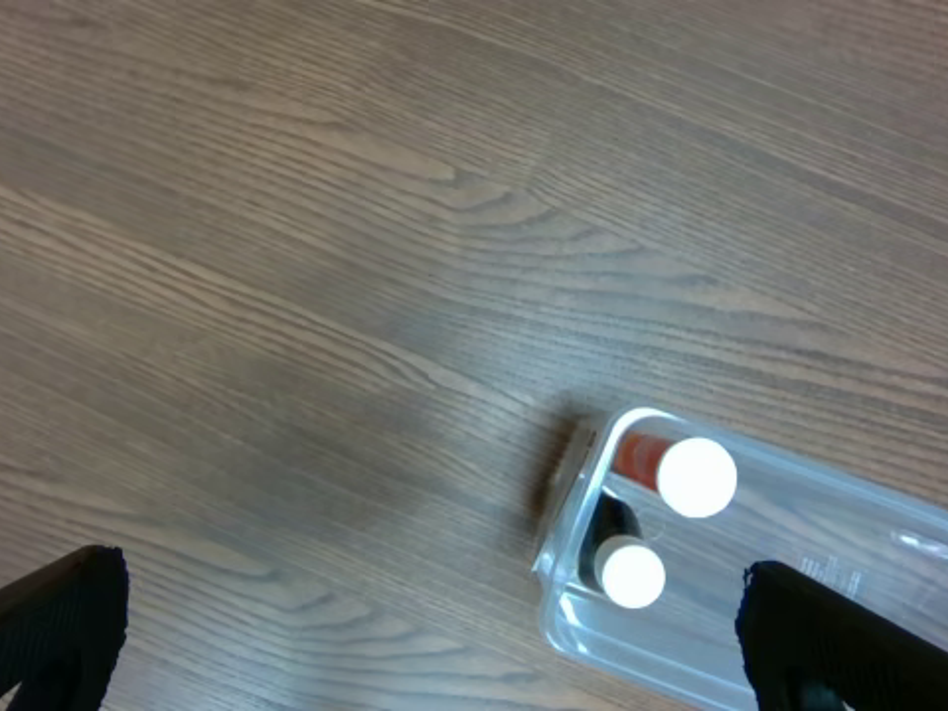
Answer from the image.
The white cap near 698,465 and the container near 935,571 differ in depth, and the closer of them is the white cap.
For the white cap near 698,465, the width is 3 cm.
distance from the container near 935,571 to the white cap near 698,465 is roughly 28 cm
